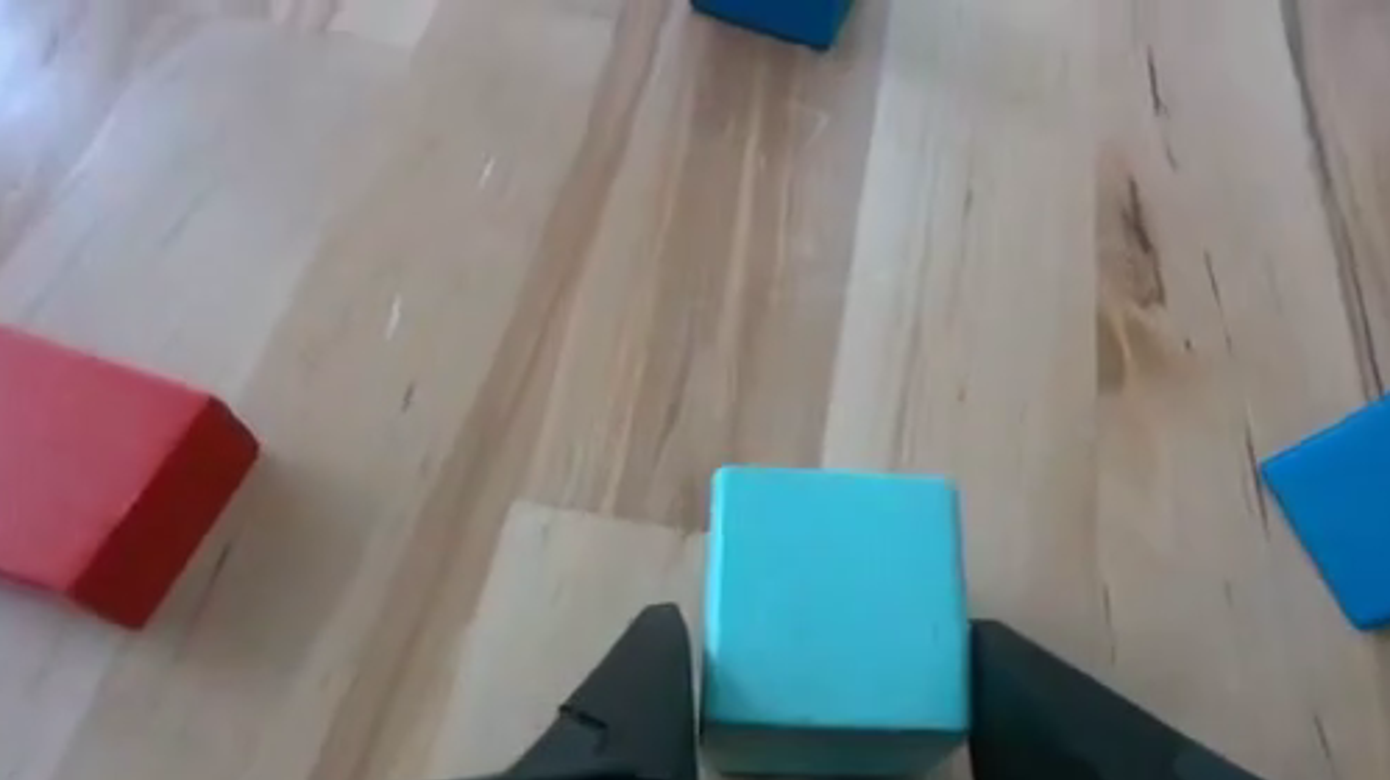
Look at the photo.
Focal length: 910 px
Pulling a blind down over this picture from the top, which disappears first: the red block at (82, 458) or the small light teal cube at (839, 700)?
the red block
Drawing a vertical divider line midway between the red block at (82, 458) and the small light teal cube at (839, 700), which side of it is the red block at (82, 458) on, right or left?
left
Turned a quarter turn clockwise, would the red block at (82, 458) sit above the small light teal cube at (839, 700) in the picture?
yes
